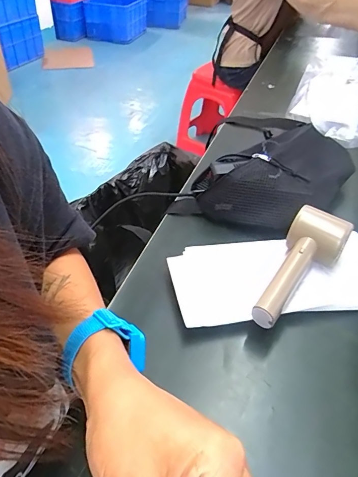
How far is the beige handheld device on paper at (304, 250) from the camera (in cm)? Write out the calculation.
Opposite edges: (325, 211), (268, 328)
Real span ≈ 14.5 cm
Span in the image = √((325 − 268)² + (328 − 211)²) = 130 px
Focal length ≈ 350 px
Depth = focal length × real span / span in the image = 350 × 14.5 / 130 = 39.0 cm
